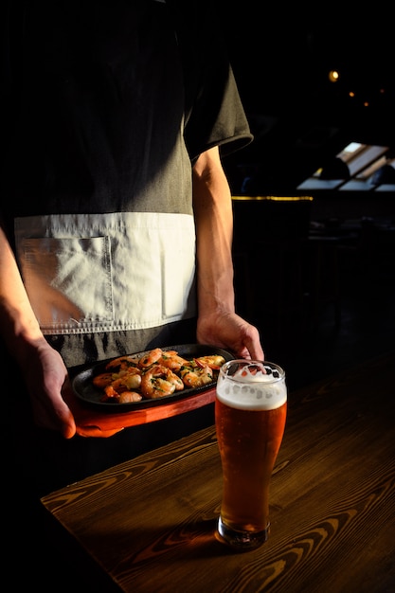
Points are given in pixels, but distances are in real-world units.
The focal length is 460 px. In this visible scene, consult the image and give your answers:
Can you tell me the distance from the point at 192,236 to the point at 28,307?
0.55 meters

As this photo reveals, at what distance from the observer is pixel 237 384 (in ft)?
2.36

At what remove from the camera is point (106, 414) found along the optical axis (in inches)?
37.2

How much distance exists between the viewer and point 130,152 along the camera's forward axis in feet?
4.17

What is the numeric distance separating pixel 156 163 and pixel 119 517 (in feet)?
3.08

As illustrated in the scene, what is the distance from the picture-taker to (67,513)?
0.76 metres

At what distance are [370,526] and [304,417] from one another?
1.26 ft

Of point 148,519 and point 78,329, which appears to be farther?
point 78,329

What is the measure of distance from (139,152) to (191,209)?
0.86ft

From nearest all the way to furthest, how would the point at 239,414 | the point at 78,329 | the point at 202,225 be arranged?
the point at 239,414 → the point at 78,329 → the point at 202,225

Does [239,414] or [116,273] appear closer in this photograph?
[239,414]

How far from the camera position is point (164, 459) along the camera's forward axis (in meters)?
0.92

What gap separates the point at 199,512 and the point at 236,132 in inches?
46.4

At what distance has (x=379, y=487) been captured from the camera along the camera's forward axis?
0.84m

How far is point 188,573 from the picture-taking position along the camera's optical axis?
0.64 meters

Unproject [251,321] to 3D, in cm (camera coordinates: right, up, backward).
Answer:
(68, -31, -573)

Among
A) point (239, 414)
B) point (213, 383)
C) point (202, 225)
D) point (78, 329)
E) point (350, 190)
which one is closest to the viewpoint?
point (239, 414)

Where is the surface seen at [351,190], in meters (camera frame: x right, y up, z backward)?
(4.74, 3.24, -14.06)

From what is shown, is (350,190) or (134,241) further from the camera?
(350,190)

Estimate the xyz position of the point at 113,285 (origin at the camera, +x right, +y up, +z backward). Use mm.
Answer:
(-232, 30, -1261)

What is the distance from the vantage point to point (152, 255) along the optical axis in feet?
4.24

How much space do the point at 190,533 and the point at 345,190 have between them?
14.4 meters

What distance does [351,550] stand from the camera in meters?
0.68
